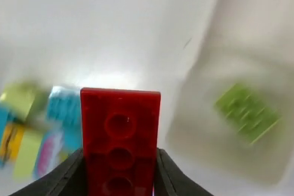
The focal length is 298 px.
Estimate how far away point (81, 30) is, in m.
0.286
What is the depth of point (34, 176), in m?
0.280
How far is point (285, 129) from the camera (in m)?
0.268
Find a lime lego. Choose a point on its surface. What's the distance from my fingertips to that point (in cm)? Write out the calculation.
Where the fingertips would meet: pixel (120, 155), depth: about 14.9 cm
Lime lego: pixel (246, 112), depth: about 24.4 cm
Ahead = object depth - fingertip depth = 24.4 - 14.9 = 9.5 cm
Right of the fingertips: about 10.0 cm
Down from the fingertips: about -2.3 cm
Total distance = sqrt(ahead^2 + right^2 + down^2) = sqrt(9.5^2 + 10.0^2 + (-2.3)^2) = 14.0 cm
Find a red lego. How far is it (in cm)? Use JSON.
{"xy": [119, 136], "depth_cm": 12.4}
